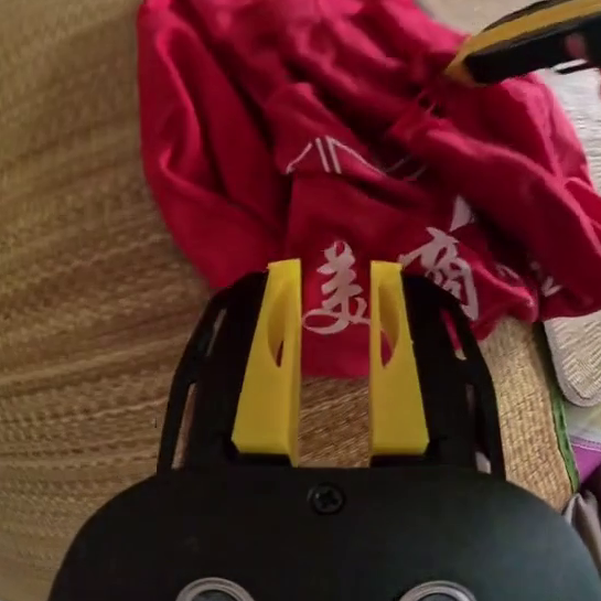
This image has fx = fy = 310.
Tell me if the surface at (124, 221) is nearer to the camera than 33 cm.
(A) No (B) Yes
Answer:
(B)
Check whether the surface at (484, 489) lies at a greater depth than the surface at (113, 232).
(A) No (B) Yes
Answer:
(A)
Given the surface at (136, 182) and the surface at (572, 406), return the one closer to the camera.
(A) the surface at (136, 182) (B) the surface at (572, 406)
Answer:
(A)
